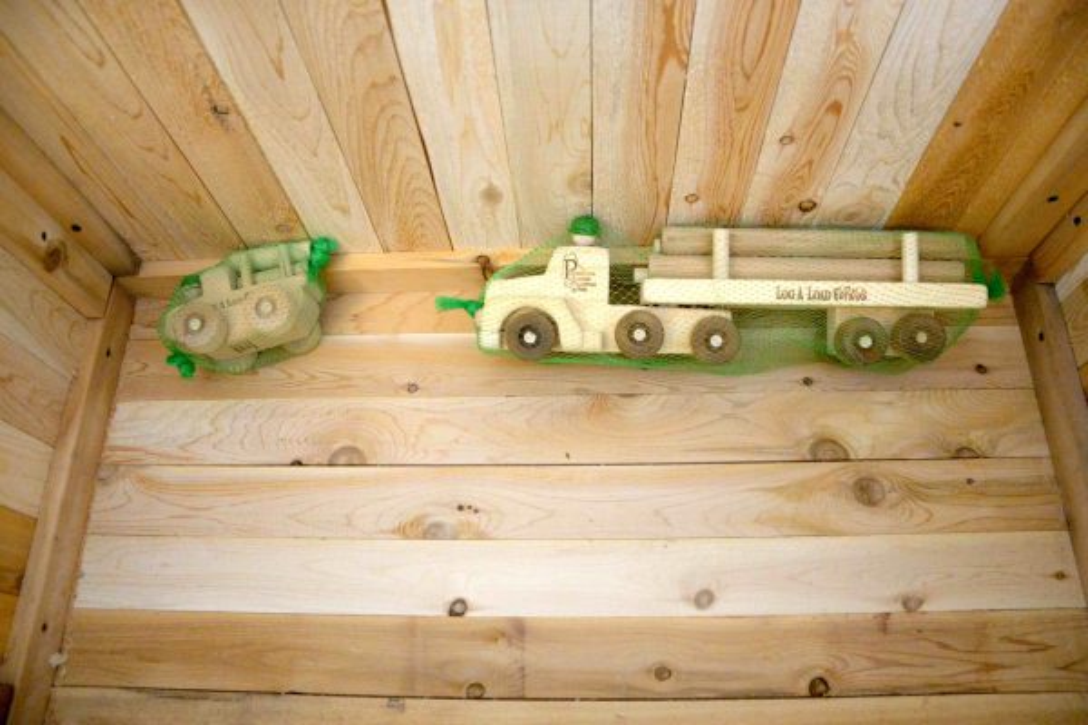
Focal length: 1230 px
<question>Please work out how wide the toy truck cab near column 546, row 305 is. Use m.</question>
<answer>It measures about 0.10 m.</answer>
<question>How long is it, the wooden toy log truck near column 737, row 280? Use m.</question>
<answer>Maybe 0.57 m.</answer>
<question>Tell me the distance between the camera and the wooden toy log truck near column 737, row 280. Use m.</question>
<answer>Roughly 1.37 m.</answer>
<question>Sanity check: how long is the toy truck cab near column 546, row 305 really? Use m.</question>
<answer>I'd say 0.17 m.</answer>
<question>Estimate the actual length of the stack of wooden logs near column 806, row 256. Use m.</question>
<answer>0.36 m or so.</answer>
<question>The stack of wooden logs near column 806, row 256 to the wooden toy log truck near column 737, row 280, how far? Use m.</question>
<answer>About 0.09 m, straight-line.</answer>
